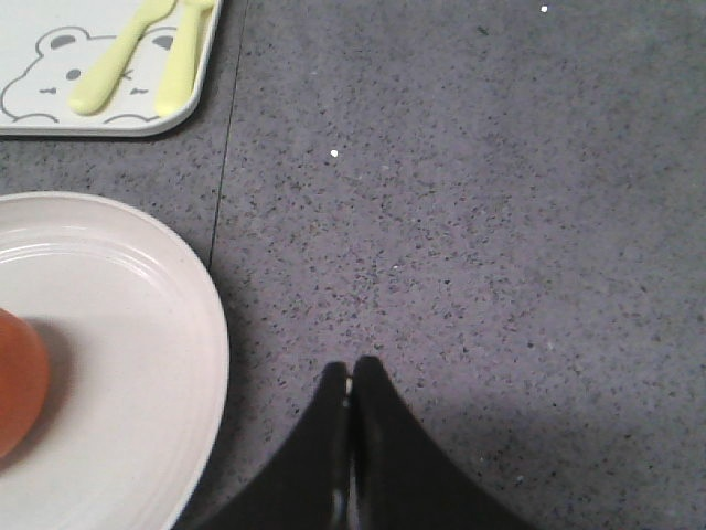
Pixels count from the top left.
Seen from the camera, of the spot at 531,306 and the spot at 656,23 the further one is the spot at 656,23.
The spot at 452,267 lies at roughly 279mm from the camera.
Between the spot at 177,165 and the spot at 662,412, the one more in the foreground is the spot at 662,412.
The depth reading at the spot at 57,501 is 221mm.
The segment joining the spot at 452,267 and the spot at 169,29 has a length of 262mm.
